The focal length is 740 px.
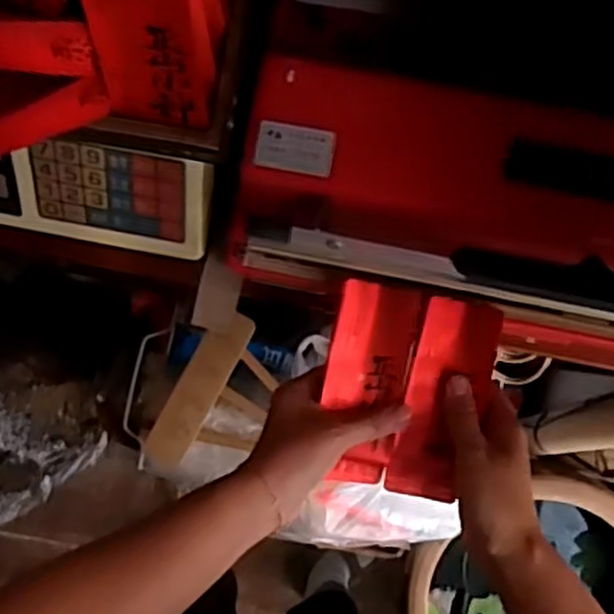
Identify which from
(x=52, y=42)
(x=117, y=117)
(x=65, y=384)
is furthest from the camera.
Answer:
(x=65, y=384)

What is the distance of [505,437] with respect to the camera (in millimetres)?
467

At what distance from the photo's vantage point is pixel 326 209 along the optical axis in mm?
496

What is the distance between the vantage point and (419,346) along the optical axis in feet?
1.62

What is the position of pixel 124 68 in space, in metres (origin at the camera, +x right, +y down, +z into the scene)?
(-0.095, -0.124, 0.388)

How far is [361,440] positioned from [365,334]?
2.75 inches

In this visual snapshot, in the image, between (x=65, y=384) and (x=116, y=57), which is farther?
(x=65, y=384)

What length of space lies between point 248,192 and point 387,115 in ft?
0.35

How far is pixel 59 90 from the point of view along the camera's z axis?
1.221 ft

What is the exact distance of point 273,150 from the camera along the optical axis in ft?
1.58

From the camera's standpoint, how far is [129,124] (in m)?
0.41

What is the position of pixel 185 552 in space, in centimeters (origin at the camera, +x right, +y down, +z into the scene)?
(-7.0, 14.2, 41.9)

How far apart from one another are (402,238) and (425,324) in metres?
0.06

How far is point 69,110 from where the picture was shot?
0.38 metres

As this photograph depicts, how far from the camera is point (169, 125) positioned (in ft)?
1.35

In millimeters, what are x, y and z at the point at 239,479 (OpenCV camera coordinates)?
(-41, 106, 445)

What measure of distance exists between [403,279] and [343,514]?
1.106 ft

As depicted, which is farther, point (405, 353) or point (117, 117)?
point (405, 353)

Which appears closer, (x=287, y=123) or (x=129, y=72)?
(x=129, y=72)

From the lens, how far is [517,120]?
51.3cm

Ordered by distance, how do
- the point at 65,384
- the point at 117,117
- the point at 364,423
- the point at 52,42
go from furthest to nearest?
the point at 65,384 → the point at 364,423 → the point at 117,117 → the point at 52,42

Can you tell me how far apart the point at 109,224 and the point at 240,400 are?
0.24 m

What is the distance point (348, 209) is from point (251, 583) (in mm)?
973
